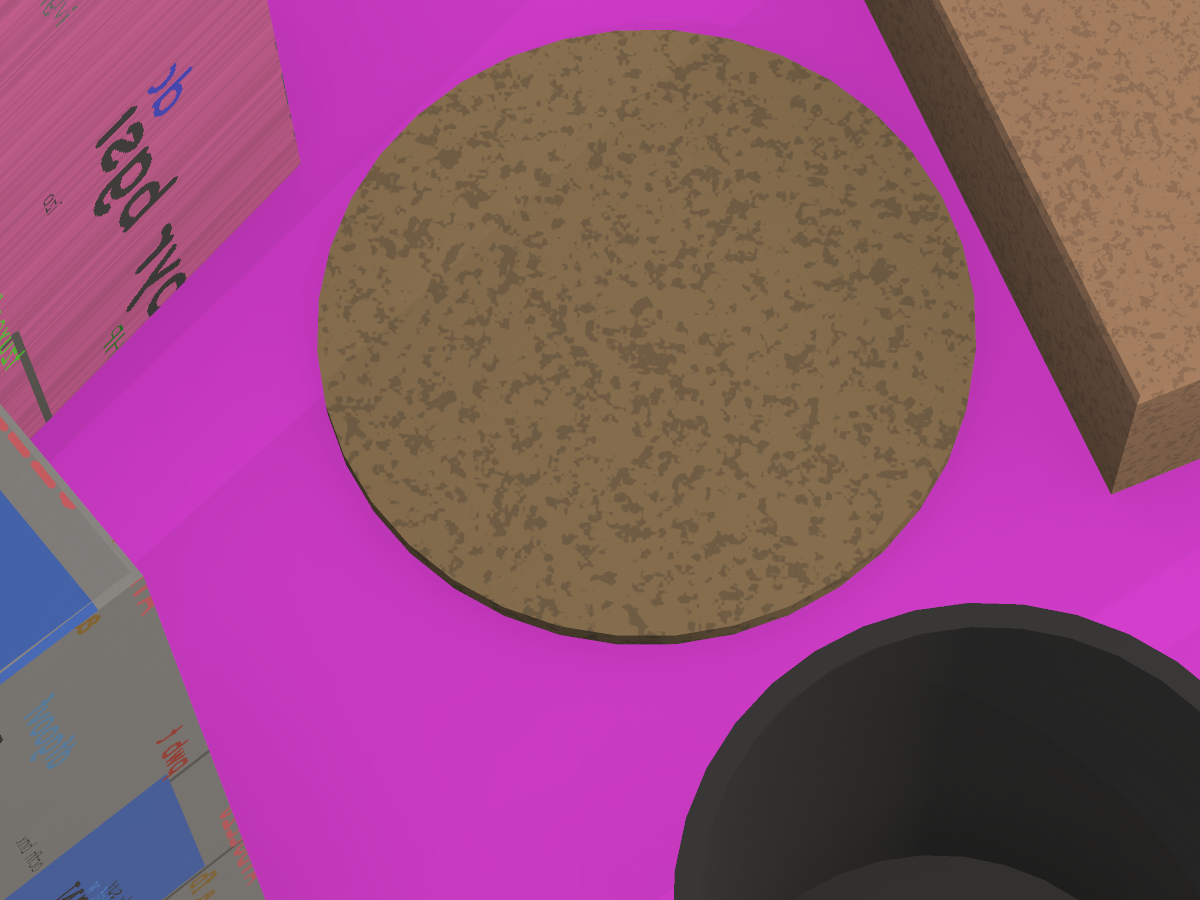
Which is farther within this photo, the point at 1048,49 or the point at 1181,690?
the point at 1048,49

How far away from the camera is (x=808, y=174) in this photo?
59.5 cm

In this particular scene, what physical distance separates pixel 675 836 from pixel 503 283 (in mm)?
88

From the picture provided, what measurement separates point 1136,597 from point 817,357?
0.058 meters

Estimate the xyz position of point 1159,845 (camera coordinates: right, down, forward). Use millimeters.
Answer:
(72, 51, 507)

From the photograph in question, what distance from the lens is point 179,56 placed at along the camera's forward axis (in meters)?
0.540

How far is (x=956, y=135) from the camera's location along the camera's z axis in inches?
23.05

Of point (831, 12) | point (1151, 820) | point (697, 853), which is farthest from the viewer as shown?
point (831, 12)

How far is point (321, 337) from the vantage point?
58.6 centimetres

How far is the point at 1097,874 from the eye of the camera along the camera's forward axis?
53.8 cm

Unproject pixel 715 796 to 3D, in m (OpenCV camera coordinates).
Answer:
(0.013, 0.040, 0.456)

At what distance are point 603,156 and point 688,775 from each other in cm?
9.7

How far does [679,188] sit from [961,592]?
7.5cm

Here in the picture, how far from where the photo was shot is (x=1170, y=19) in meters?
0.566

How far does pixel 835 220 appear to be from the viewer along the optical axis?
1.941 feet

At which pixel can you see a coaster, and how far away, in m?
(646, 336), 0.585 m

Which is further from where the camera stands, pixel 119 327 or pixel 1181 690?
pixel 119 327

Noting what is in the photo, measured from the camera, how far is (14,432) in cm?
37.1
